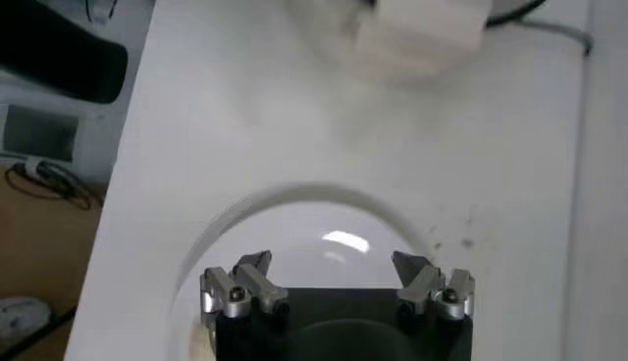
Query: Of the two, the point at column 107, row 315 and the point at column 584, row 258, which one is farther back?
Result: Ranking the point at column 107, row 315 and the point at column 584, row 258 by depth, the farther comes out as the point at column 584, row 258.
Query: Depth to the point at column 379, row 40, please.
Result: The photo places the point at column 379, row 40 at a depth of 10.8 inches.
Query: Let me know the depth of the point at column 227, row 175.
Result: By my estimate, the point at column 227, row 175 is 15.2 inches from the camera.
Query: How far away does the point at column 545, row 132 sit from the point where this was shot?
Result: From the lens, the point at column 545, row 132 is about 17.6 inches away.
